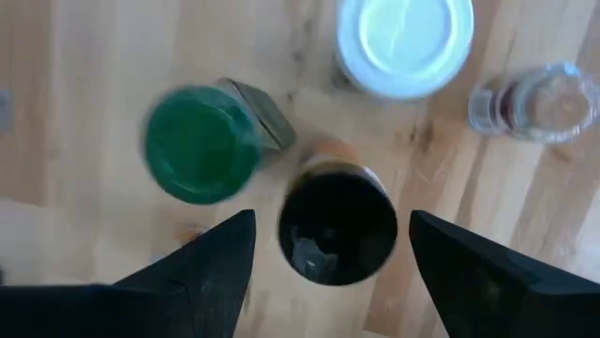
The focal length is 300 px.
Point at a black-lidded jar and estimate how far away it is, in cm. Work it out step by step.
Position in the image: (337, 230)
Opposite edges: (282, 251), (388, 198)
Size in the image = sqrt((388 - 282)^2 + (251 - 198)^2) = 119 px
Physical size ≈ 4.3 cm
Depth = focal length * physical size / size in the image = 300 * 4.3 / 119 = 10.8 cm
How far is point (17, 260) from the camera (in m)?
0.255
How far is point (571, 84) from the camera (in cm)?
14.5
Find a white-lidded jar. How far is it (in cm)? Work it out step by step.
Position in the image: (405, 42)
Opposite edges: (337, 49), (470, 49)
Size in the image = 470 - 337 = 133 px
Physical size ≈ 4.6 cm
Depth = focal length * physical size / size in the image = 300 * 4.6 / 133 = 10.4 cm
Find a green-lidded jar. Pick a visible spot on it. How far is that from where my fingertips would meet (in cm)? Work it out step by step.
Where the fingertips would meet: at (334, 221), depth ≈ 10.9 cm
Green-lidded jar: at (202, 141), depth ≈ 10.9 cm
Ahead = object depth - fingertip depth = 10.9 - 10.9 = 0.0 cm
Right of the fingertips ≈ -4.8 cm
Down from the fingertips ≈ -2.9 cm
Straight-line distance = sqrt(ahead^2 + right^2 + down^2) = sqrt(0.0^2 + (-4.8)^2 + (-2.9)^2) = 5.6 cm
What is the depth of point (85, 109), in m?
0.224
